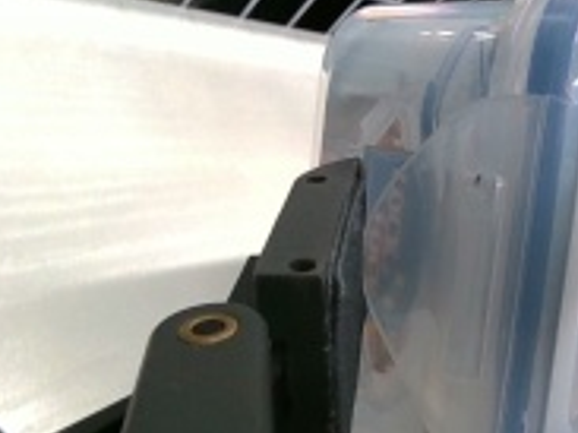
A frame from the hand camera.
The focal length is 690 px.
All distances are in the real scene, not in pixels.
the spot at (377,162) / the spot at (440,365) distance - 4 cm.
the spot at (386,425) camera depth - 13 cm.
which nearer the spot at (563,263) vs the spot at (377,162) - The spot at (563,263).
the spot at (487,320) z distance from camera - 10 cm.
